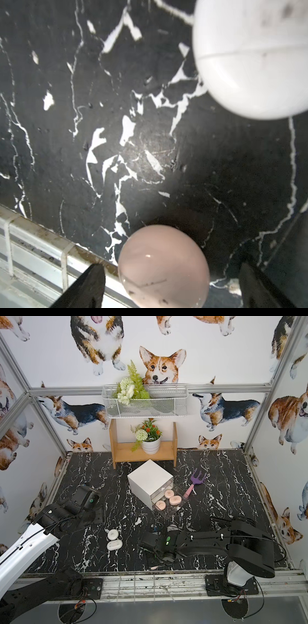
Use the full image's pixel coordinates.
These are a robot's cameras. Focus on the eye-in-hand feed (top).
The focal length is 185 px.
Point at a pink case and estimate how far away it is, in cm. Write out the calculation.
Pixel: (163, 270)
Edges: (122, 246), (206, 297)
Size in pixels = sqrt((206 - 122)^2 + (297 - 246)^2) = 98 px
Actual size ≈ 4.7 cm
Distance = focal length * actual size / size in pixels = 185 * 4.7 / 98 = 8.9 cm
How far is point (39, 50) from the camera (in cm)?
9.5
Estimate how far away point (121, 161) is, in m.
0.100
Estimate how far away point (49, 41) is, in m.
0.092
